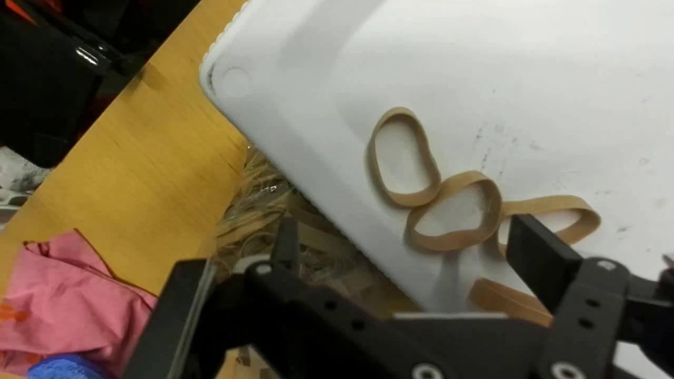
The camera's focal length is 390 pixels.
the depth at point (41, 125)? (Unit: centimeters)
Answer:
38.3
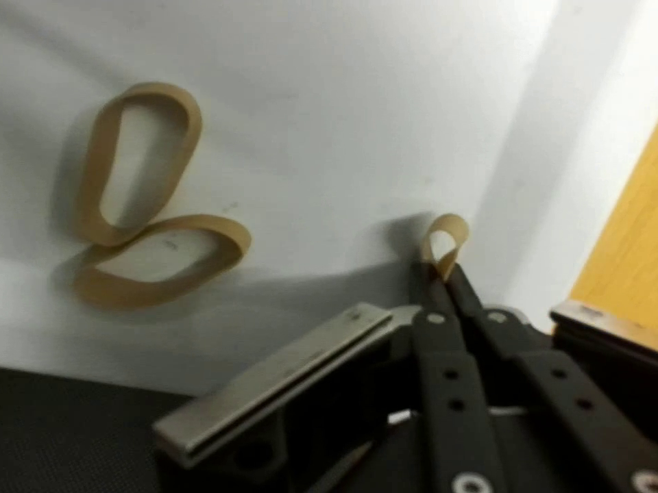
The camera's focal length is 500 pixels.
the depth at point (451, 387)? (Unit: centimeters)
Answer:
9.0
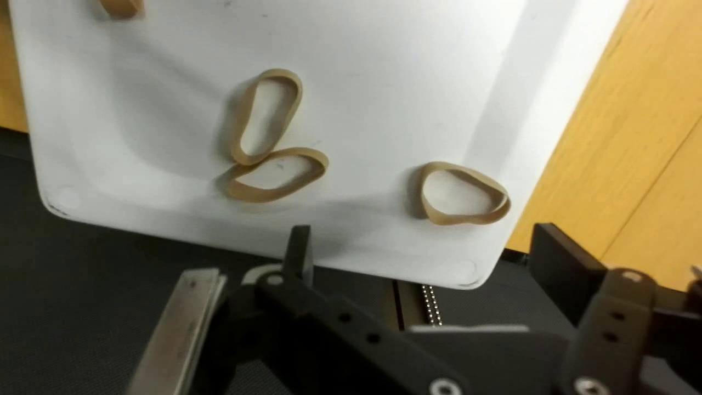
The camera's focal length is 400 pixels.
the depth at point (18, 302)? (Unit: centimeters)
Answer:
29.2
